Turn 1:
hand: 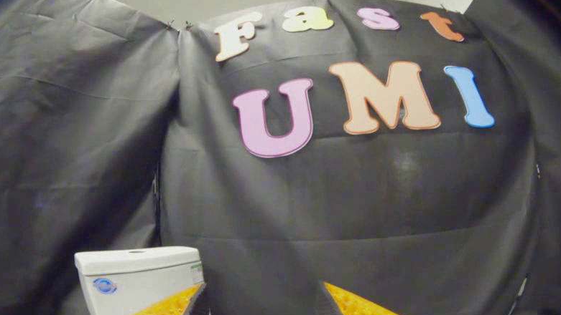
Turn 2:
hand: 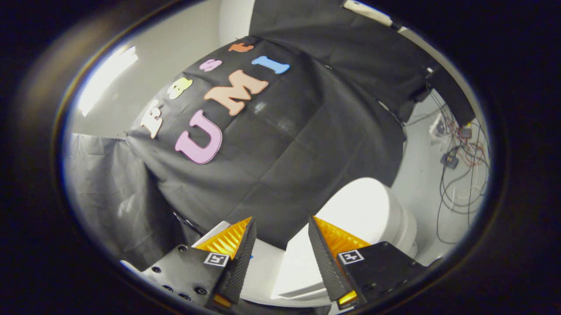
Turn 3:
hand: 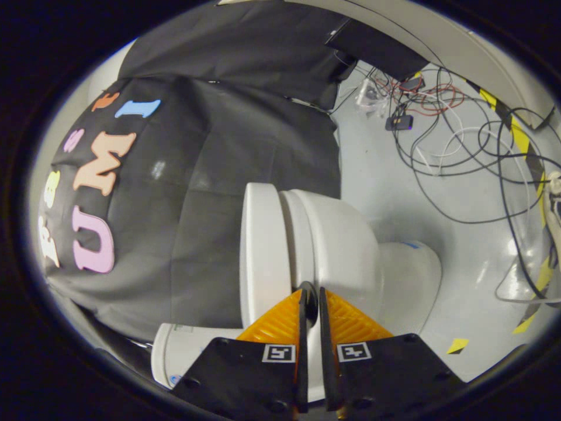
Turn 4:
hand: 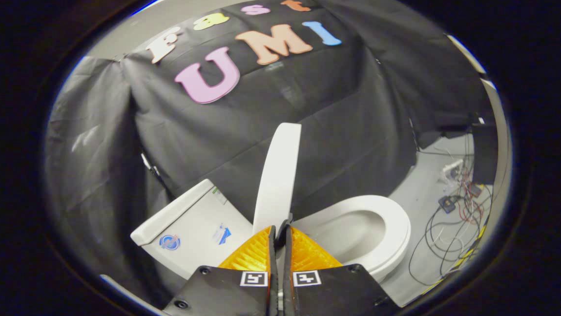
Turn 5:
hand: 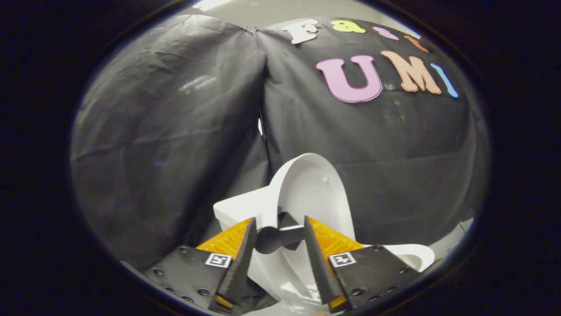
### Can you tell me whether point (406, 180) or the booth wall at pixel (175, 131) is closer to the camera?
booth wall at pixel (175, 131)

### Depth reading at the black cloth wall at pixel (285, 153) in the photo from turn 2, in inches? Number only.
28.8

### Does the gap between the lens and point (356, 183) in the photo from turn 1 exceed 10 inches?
Yes

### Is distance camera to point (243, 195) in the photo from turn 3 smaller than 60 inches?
Yes

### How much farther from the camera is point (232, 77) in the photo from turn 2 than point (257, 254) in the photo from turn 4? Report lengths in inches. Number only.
25.4

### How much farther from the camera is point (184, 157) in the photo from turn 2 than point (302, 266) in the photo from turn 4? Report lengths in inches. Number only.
25.2

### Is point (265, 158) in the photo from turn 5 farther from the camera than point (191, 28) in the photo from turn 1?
No

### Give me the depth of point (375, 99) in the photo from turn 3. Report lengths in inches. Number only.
20.3

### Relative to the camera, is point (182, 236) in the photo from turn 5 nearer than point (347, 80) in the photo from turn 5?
Yes

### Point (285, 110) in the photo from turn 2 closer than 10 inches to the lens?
No

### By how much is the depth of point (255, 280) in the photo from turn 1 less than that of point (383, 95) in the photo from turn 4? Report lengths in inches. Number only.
4.3

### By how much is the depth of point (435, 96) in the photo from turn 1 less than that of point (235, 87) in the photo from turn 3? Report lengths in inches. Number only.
7.9

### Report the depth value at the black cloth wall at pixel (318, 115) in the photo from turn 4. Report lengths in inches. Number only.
28.5

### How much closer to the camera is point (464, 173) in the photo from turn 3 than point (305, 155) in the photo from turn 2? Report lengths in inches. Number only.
19.4

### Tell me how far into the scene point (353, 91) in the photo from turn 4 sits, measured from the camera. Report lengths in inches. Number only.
29.1

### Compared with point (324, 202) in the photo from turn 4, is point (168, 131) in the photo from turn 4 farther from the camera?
No

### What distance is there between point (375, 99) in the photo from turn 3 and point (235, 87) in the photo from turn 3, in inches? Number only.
30.3

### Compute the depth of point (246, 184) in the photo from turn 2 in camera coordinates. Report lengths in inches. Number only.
27.7

